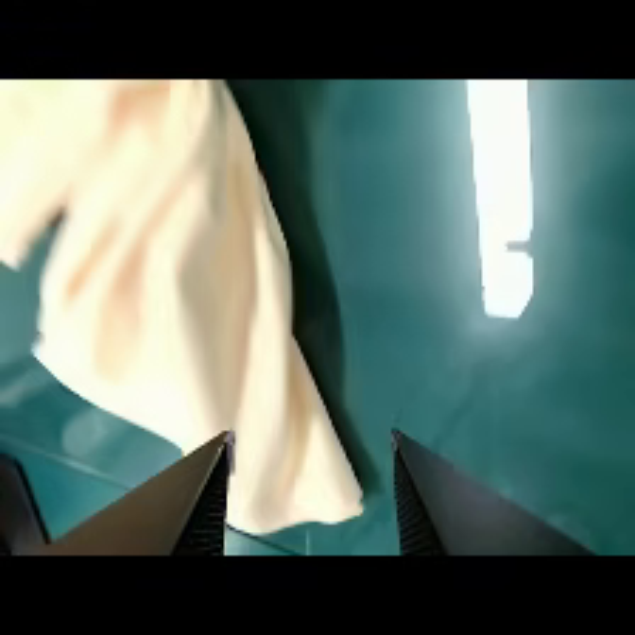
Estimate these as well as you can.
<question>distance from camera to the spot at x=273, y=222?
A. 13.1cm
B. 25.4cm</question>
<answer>B</answer>
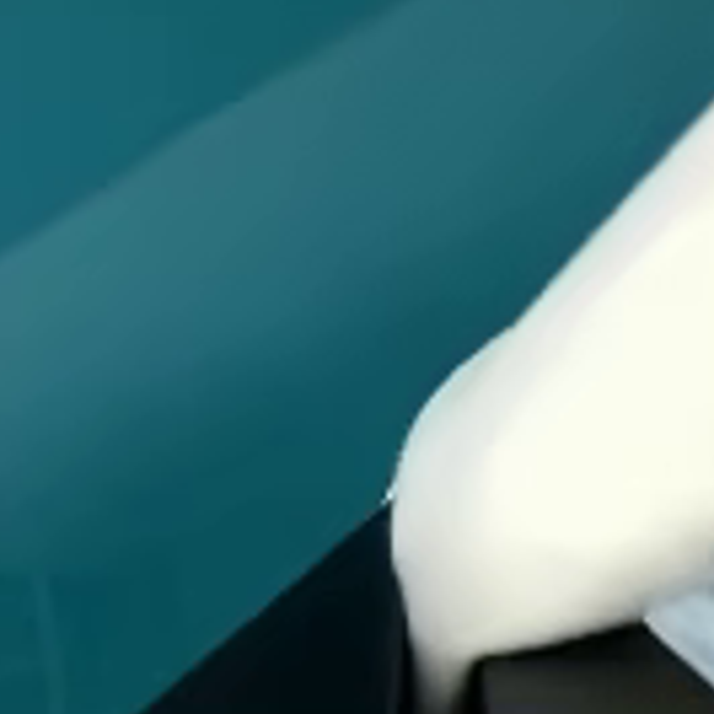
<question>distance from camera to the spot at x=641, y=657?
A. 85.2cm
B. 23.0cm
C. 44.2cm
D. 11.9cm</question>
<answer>D</answer>
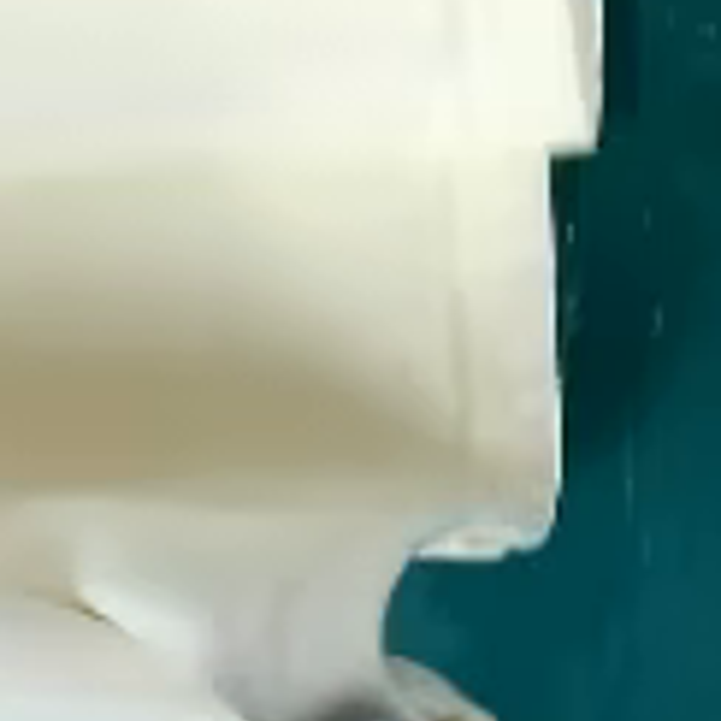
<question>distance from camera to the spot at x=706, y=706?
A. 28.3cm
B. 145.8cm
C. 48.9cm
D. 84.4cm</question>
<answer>A</answer>
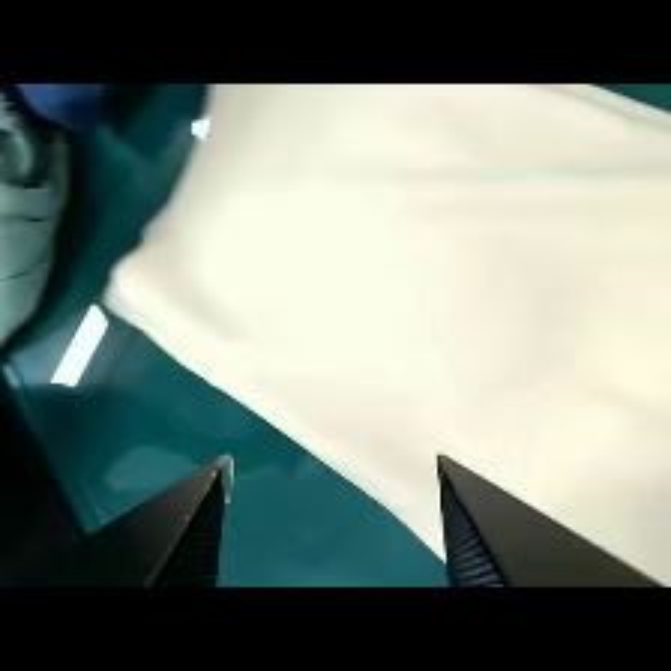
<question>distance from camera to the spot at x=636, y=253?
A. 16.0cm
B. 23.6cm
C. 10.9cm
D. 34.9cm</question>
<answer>B</answer>
